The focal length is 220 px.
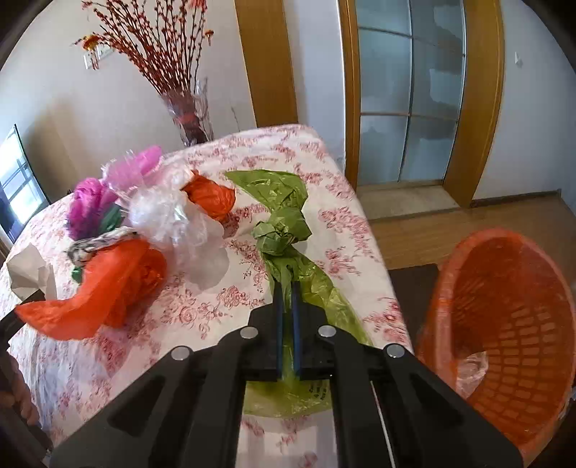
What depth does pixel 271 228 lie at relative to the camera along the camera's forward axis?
13.2 centimetres

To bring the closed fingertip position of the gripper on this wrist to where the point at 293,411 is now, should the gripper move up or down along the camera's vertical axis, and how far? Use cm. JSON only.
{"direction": "down", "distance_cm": 5.9}

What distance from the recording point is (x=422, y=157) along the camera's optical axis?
1281mm

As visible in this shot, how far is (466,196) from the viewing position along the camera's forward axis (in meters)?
1.196

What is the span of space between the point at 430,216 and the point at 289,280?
149.1 centimetres

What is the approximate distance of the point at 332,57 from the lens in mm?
612

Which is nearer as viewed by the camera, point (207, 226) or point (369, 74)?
point (207, 226)

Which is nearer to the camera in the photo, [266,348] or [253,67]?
[266,348]

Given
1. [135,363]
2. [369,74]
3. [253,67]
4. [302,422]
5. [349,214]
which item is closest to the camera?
[302,422]

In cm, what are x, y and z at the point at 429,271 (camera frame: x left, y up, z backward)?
(-33.5, -8.5, -43.6)

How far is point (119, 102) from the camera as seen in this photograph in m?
0.603

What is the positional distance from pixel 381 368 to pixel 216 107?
35.46 inches

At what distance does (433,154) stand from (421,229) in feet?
1.943

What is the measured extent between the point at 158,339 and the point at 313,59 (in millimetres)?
896

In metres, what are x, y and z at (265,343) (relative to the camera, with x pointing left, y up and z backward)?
(0.008, -0.041, -0.077)

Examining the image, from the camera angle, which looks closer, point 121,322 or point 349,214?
point 121,322

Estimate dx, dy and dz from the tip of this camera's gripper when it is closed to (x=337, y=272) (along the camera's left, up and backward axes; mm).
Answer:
(-42, 6, -50)

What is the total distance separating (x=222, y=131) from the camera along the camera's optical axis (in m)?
0.799

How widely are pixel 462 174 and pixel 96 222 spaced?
6.000 feet

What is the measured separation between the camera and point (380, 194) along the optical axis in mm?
1431

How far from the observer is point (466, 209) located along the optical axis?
124.9 centimetres

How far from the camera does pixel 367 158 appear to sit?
1.286m

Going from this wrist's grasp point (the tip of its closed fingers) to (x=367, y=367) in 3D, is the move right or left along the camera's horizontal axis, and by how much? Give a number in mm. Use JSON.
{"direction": "right", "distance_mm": 25}

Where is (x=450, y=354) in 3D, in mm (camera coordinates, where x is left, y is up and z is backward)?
(-129, -94, -119)

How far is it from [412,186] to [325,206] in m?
1.551

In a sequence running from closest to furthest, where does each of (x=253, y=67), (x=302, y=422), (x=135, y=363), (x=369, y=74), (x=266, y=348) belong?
(x=266, y=348) → (x=302, y=422) → (x=135, y=363) → (x=253, y=67) → (x=369, y=74)

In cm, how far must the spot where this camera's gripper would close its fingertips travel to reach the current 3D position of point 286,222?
4.4
